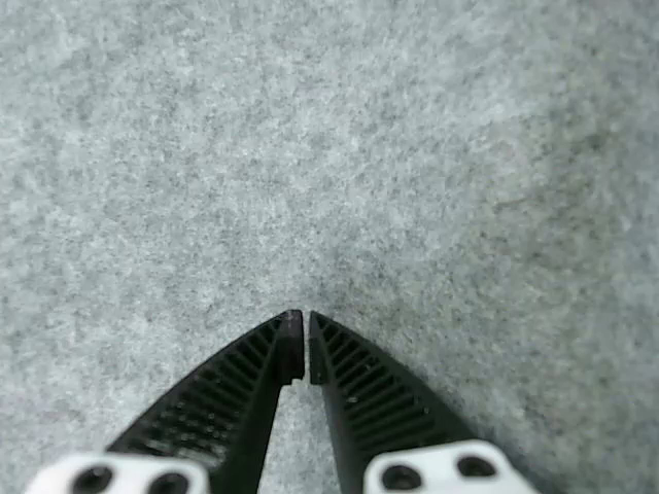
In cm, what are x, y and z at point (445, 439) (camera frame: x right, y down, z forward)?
(2.3, 3.5, 8.4)

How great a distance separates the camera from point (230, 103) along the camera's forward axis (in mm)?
167

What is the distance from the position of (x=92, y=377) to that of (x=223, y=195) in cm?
8.2

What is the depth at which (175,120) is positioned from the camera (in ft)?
0.56

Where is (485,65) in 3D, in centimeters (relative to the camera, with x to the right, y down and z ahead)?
(5.4, -5.7, 15.2)

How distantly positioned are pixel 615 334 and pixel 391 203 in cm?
7.7

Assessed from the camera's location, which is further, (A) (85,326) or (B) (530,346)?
(A) (85,326)

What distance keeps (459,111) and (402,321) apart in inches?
2.77

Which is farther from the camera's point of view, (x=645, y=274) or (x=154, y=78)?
(x=154, y=78)

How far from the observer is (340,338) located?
4.68 inches

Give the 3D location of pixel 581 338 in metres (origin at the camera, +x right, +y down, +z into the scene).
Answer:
(0.079, 0.028, 0.141)

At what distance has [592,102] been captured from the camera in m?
0.14

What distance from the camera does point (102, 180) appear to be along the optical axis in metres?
0.18

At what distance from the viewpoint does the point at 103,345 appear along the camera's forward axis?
171 mm

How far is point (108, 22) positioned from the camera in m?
0.18

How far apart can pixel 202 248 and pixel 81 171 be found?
0.06 metres

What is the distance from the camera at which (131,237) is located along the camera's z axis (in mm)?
172

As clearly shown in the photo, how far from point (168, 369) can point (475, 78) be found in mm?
143

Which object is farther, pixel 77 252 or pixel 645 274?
pixel 77 252

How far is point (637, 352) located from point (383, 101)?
0.11 meters

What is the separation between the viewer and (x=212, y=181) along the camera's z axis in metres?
0.17
